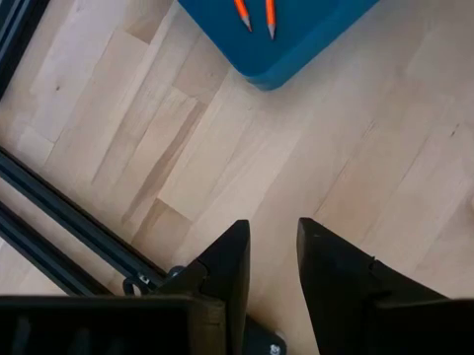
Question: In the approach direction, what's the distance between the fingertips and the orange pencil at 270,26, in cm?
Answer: 22.1 cm

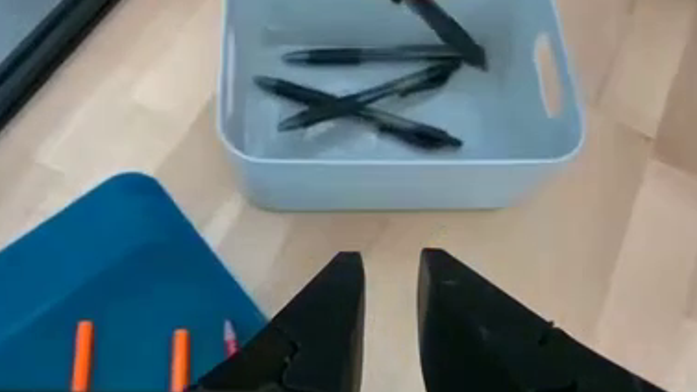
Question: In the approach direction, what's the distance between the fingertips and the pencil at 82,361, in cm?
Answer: 17.1 cm

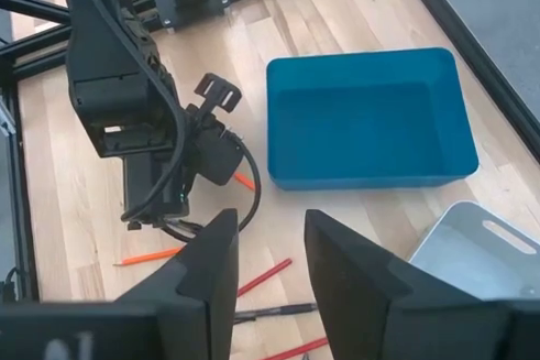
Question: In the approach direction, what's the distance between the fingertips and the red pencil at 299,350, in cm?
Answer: 23.6 cm

